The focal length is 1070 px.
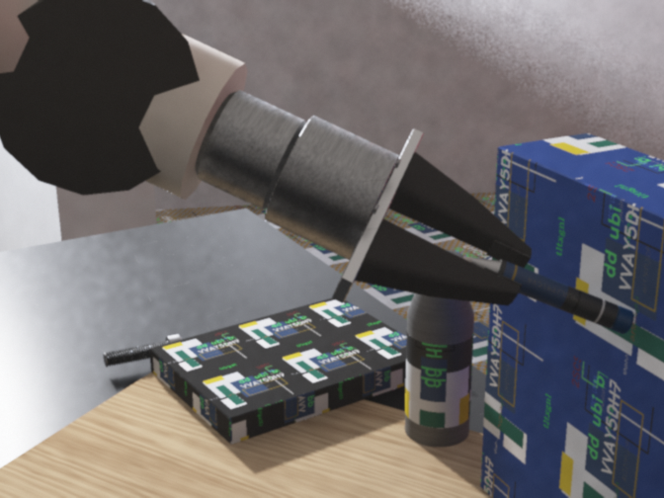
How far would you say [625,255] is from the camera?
52.0 cm

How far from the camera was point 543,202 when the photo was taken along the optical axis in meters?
0.573

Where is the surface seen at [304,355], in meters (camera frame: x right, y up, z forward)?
(-0.021, -0.081, 0.814)

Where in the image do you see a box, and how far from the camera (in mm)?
[283, 368], 794 mm

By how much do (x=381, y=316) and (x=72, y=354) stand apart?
0.266 m

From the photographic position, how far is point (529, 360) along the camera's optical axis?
24.04 inches

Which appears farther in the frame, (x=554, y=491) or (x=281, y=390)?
(x=281, y=390)

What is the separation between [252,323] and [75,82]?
16.59 inches

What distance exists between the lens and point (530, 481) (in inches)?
24.84

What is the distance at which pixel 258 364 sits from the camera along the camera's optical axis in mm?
801

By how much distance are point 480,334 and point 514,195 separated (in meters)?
1.740

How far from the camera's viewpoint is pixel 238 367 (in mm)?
796

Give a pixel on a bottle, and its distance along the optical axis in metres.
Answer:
[439,370], 0.709 metres

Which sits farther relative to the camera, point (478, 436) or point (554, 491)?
point (478, 436)

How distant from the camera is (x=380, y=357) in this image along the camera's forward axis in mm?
810

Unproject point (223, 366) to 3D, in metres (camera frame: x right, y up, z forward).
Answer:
(-0.081, -0.088, 0.798)

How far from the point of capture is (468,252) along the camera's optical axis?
276.0 cm

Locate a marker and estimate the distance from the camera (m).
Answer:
(562,295), 0.508 m

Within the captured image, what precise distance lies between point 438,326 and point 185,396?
0.206 meters
